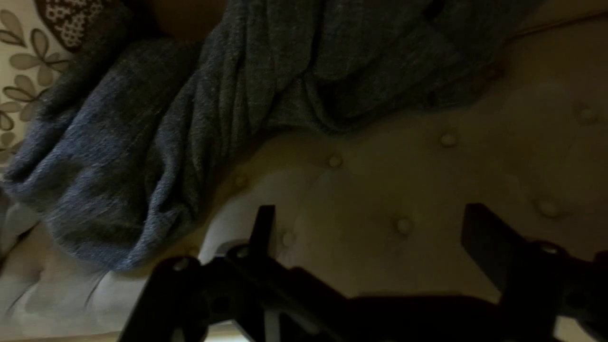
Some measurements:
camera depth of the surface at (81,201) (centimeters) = 42.3
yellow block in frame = NO
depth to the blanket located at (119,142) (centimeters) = 41.0
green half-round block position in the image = Not visible
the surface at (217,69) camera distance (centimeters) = 41.8
